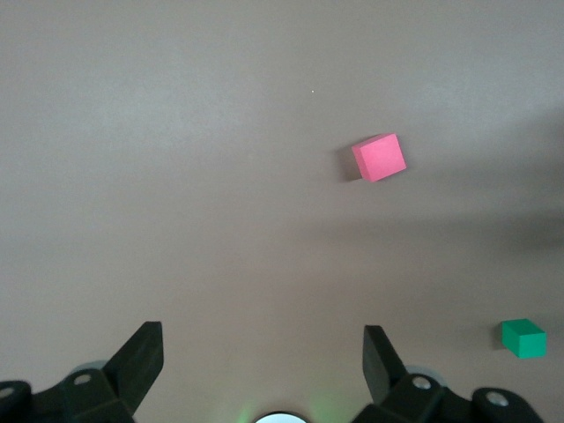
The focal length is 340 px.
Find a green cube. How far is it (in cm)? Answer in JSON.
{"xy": [523, 337], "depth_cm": 62.0}
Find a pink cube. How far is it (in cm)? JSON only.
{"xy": [379, 156], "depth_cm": 53.6}
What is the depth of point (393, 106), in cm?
57.7
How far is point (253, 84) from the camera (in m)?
0.566
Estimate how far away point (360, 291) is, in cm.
64.9
